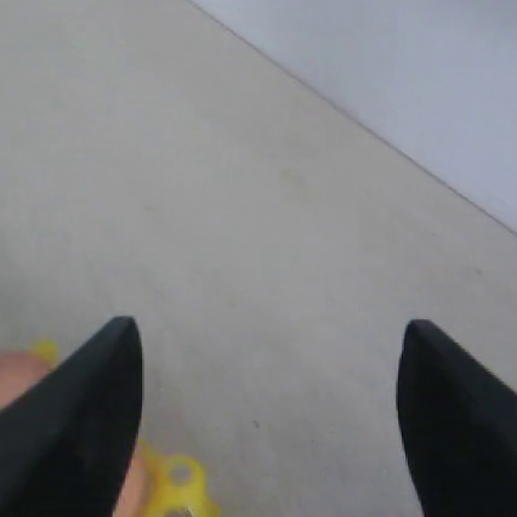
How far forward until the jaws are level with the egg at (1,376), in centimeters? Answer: Close to 9.4 cm.
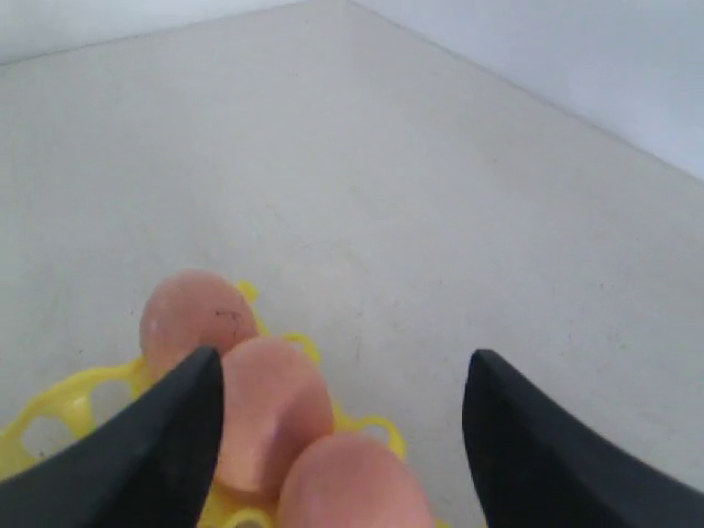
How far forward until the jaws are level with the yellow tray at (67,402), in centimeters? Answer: Close to 7.4 cm.
